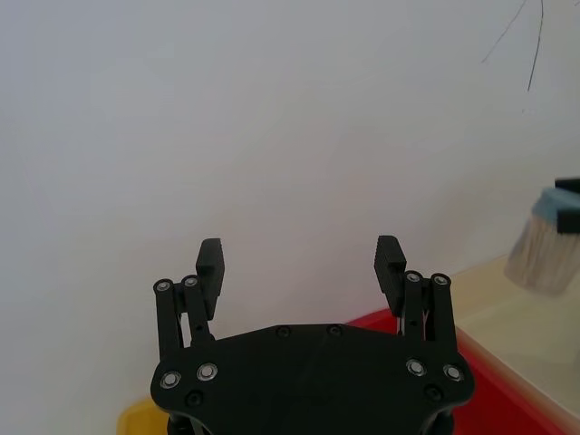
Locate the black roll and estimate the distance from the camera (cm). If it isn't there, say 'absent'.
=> absent
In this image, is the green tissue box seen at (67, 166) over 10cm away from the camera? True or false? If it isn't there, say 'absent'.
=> absent
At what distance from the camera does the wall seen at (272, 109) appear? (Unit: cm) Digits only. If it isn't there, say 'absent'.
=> 32.7
